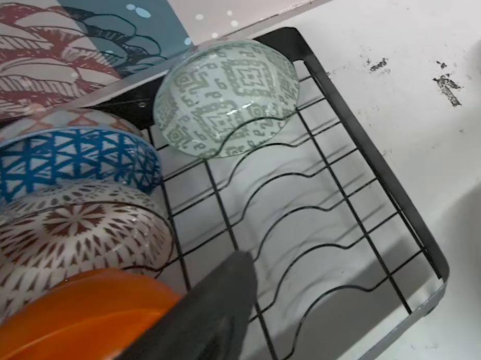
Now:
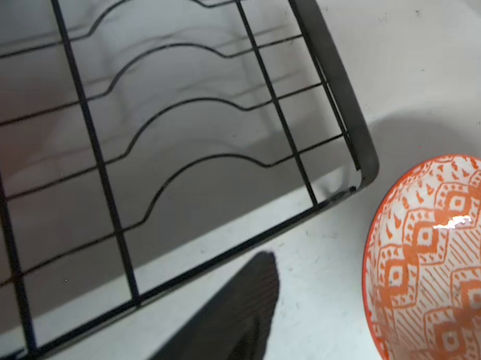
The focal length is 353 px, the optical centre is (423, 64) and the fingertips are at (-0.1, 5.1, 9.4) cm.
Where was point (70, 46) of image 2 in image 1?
[232, 230]
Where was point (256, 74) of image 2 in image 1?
[350, 218]
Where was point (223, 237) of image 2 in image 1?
out of view
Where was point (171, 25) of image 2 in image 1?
[288, 196]
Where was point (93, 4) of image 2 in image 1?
[240, 196]
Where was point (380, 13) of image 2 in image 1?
[431, 141]
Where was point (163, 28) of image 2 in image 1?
[284, 200]
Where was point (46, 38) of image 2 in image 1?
[218, 228]
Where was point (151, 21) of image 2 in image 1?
[275, 197]
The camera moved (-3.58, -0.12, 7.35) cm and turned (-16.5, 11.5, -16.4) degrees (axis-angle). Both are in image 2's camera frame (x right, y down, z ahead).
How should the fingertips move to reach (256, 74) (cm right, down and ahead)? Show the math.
In image 1: (350, 218)
Lens distortion: small
Without the rotation = (350, 218) rotated by (16.5, -11.5, 16.4) degrees = (253, 79)
Shift in y = 79 − 74 = 5 px, too small to triangulate
Depth ≈ 24.6 cm
Right of the camera = (x − centre x) × depth / focal length = (256 − 423) × 24.6 / 353 = -11.6 cm
Down from the camera = (y − centre y) × depth / focal length = (74 − 64) × 24.6 / 353 = 0.7 cm
From the fingertips = (right, down, depth) − fingertips = (-11.6, 0.7, 24.6) − (-0.1, 5.1, 9.4) = (-11.5, -4.4, 15.2) cm
Would the fingertips close on that exact spot? no
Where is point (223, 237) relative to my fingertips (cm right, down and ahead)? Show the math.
In image 1: out of view, so can't triangulate
Depth ≈ 21.1 cm
Right of the camera ≈ -12.0 cm
Down from the camera ≈ 9.7 cm
From the fingertips = (right, down, depth) − fingertips = (-12.0, 9.7, 21.1) − (-0.1, 5.1, 9.4) = (-11.9, 4.6, 11.7) cm
Would the fingertips close on that exact spot? no
